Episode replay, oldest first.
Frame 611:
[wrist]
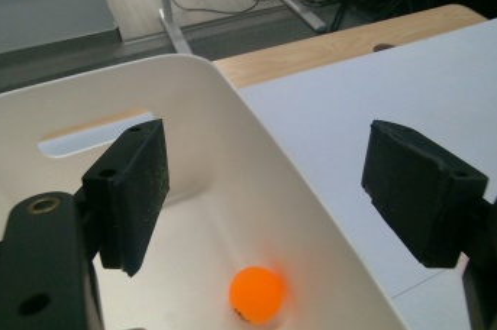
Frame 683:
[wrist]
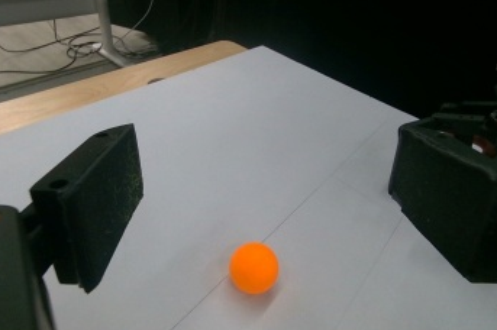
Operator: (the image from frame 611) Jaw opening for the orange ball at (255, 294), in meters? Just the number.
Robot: 0.042
